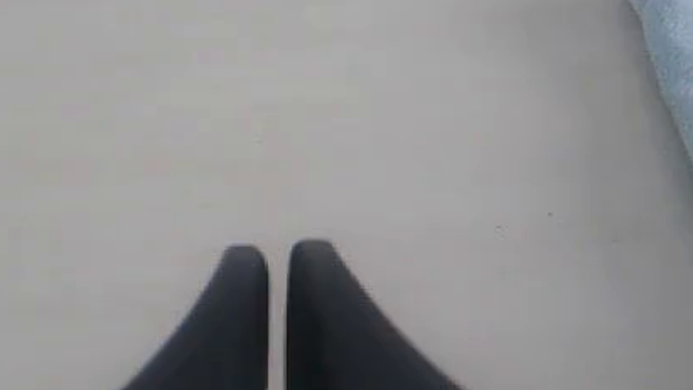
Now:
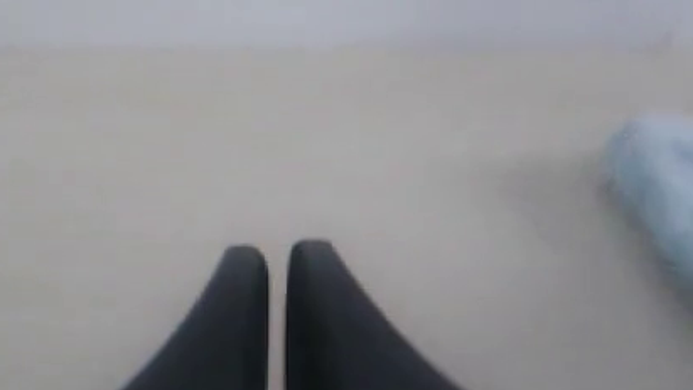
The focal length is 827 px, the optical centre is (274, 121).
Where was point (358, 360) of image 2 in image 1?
on the gripper
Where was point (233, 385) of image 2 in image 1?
on the gripper
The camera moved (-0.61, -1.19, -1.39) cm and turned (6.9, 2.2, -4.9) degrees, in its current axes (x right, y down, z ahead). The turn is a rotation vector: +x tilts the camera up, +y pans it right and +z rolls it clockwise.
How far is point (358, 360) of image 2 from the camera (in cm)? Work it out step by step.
Same point in image 1: it moves with the camera, so can't triangulate
Estimated depth ≈ 8.3 cm
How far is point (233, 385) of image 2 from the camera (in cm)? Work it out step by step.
Same point in image 1: it moves with the camera, so can't triangulate
Estimated depth ≈ 8.1 cm
